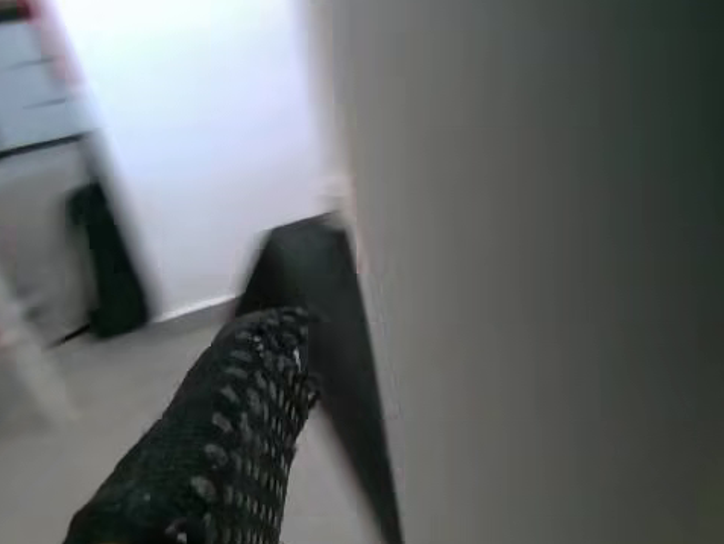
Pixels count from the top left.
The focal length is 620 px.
1. How far back from the lens is the spot at [569, 5]?
1. 0.025 m
2. 0.014 m
3. 0.043 m
4. 0.074 m
4
2. How far off is the spot at [694, 274] from the spot at [486, 180]?
1. 0.031 m
2. 0.063 m
1
3. camera to the spot at [597, 108] distance pls
1. 0.034 m
2. 0.077 m
3. 0.052 m
4. 0.023 m
2
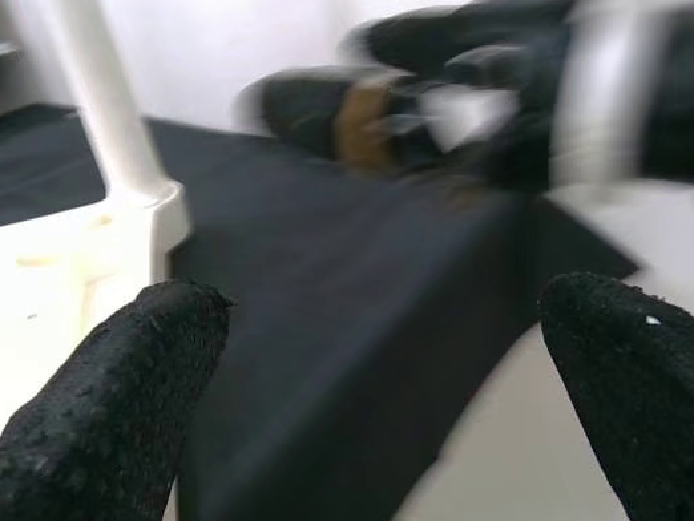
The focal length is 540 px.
4. How far back from the lens is the spot at [408, 136]?
1. 0.021 m
2. 0.173 m
3. 0.086 m
4. 0.042 m
2
5. How far off is the spot at [121, 392] from the spot at [105, 273]?
1. 0.367 m
2. 0.703 m
1
6. camera to the spot at [105, 273] distance pls
1. 0.806 m
2. 0.199 m
3. 0.400 m
3
